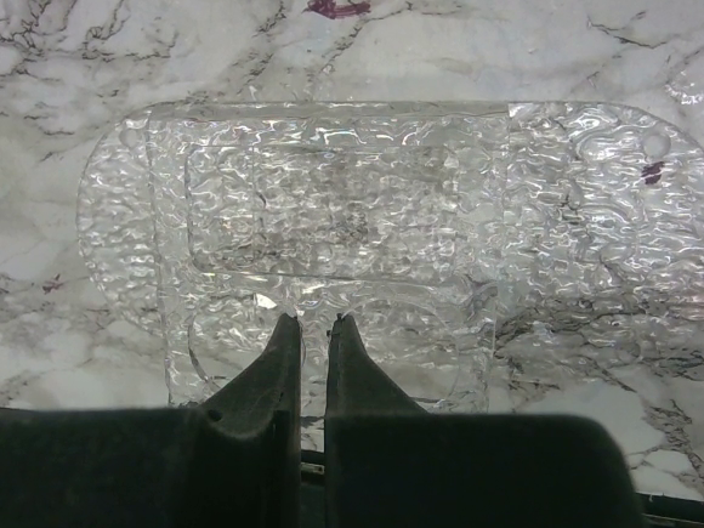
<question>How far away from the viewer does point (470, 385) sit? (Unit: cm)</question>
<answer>~21.8 cm</answer>
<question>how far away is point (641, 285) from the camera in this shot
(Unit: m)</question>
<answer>~0.197 m</answer>
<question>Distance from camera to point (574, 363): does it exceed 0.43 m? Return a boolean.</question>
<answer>false</answer>
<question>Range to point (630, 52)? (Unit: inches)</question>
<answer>~7.3 in</answer>
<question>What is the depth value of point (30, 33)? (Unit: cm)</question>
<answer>~23.1 cm</answer>
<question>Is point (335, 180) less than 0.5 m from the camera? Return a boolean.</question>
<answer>true</answer>
